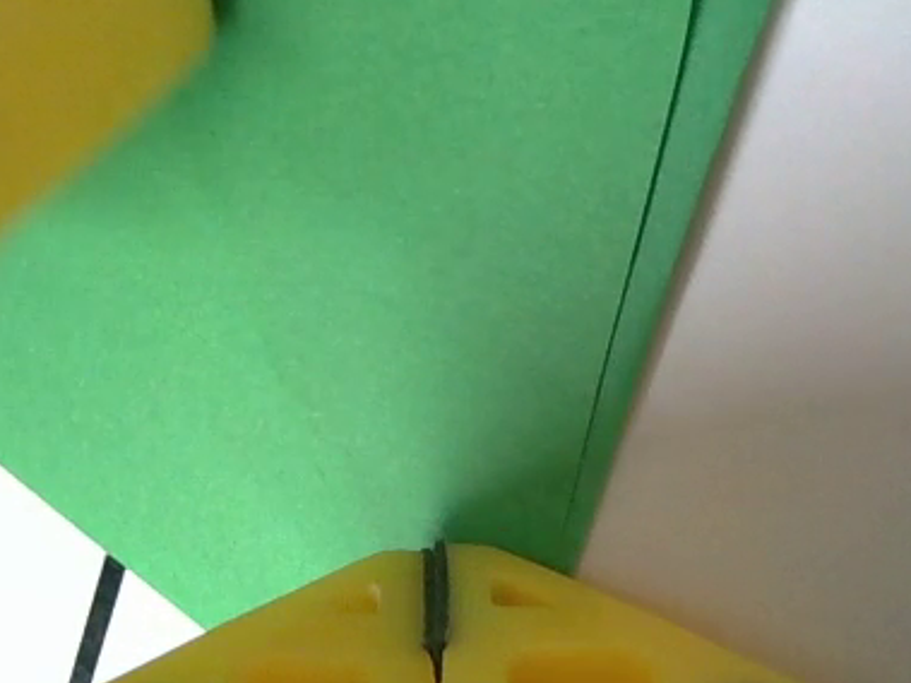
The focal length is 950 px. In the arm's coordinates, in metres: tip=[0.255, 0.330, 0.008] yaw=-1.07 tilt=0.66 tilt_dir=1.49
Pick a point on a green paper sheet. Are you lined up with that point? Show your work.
Green paper sheet: pixel (337, 321)
Going straight down, the gripper lands at: (451, 595)
Gap right in the picture ≈ -0.013 m
Gap up in the picture ≈ 0.026 m
Picture right, in the arm's axes = (cos(yaw), sin(yaw)) = (cos(-1.07), sin(-1.07)) = (0.480, -0.877)
Picture up, in the arm's axes = (-sin(yaw), cos(yaw)) = (0.877, 0.480)
Move = gap right × picture right + gap up × picture up = -0.013 × (0.480, -0.877) + 0.026 × (0.877, 0.480) = (0.017, 0.024) m
New position = tip + move = (0.255, 0.330) + (0.017, 0.024) = (0.272, 0.354) m
Distance to move = √(0.017² + 0.024²) = 0.029 m
Lined up (within 0.02 m)? 0.029 ≥ 0.02, so no
